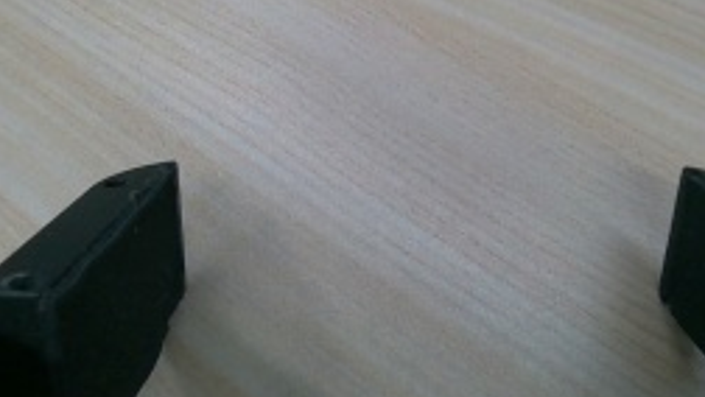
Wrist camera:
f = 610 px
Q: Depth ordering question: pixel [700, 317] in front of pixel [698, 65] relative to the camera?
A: Yep
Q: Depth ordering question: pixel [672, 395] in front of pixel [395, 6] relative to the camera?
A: Yep
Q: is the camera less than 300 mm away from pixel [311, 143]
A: Yep
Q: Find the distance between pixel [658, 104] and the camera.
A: 121 mm
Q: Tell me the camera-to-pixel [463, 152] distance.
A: 118 mm
